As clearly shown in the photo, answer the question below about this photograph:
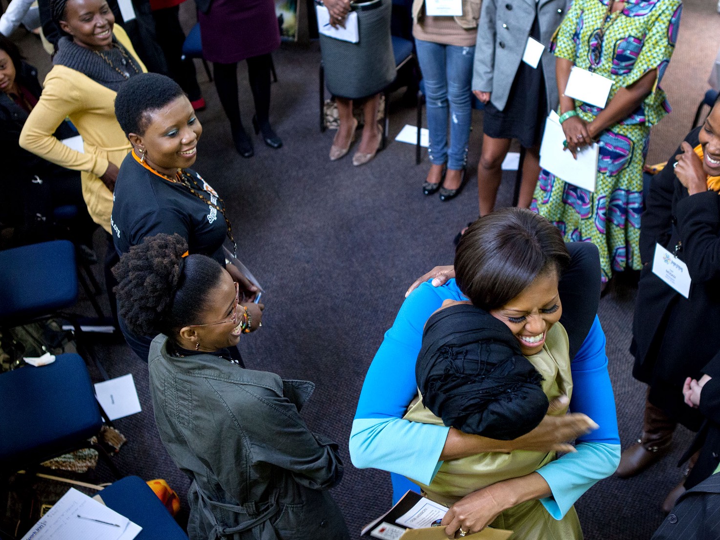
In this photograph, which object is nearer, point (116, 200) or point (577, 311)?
point (577, 311)

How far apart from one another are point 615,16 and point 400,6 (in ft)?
7.41

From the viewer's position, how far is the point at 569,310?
1419 millimetres

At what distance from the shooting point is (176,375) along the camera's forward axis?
155 cm

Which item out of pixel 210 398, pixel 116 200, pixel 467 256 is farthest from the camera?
pixel 116 200

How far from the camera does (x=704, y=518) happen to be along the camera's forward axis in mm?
1512

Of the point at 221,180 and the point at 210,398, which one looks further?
the point at 221,180

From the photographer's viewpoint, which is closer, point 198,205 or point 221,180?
point 198,205

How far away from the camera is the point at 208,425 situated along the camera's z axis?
5.02ft

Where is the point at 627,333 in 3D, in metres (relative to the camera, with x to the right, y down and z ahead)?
(1.39, 0.33, 3.12)

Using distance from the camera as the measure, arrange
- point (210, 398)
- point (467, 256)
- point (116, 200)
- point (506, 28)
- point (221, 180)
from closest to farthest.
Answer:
point (467, 256)
point (210, 398)
point (116, 200)
point (506, 28)
point (221, 180)

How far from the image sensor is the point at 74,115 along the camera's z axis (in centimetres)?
266

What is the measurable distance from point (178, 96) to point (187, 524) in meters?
1.50

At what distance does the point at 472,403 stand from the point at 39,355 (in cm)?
246

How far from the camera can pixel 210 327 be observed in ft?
5.20

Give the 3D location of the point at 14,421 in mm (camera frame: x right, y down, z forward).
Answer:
(-1224, 536, 2305)

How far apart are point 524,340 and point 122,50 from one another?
2.44m

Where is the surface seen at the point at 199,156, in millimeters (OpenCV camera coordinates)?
(-1164, -834, 4562)

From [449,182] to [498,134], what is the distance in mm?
709

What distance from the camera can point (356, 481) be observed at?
2.60m

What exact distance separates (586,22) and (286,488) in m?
2.26

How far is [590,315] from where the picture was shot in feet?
4.67

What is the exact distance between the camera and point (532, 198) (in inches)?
143
